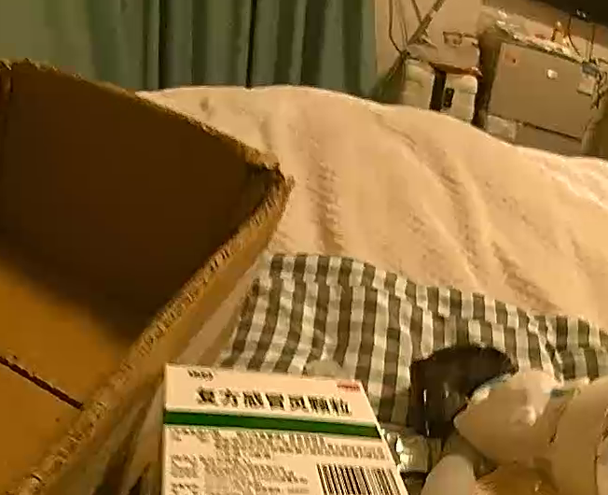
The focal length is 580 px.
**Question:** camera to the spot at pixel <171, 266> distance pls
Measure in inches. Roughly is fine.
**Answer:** It's roughly 14 in from the lens.

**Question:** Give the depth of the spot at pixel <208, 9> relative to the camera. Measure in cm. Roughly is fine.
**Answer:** It's roughly 236 cm from the lens.

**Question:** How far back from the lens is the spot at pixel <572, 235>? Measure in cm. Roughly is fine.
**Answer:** The spot at pixel <572, 235> sits about 56 cm away.

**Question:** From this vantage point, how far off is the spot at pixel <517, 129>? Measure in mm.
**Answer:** Roughly 2011 mm from the viewpoint.

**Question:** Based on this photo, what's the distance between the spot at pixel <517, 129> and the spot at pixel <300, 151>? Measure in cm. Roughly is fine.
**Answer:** Looks like 164 cm.

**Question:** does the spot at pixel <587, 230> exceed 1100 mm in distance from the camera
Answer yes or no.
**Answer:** No

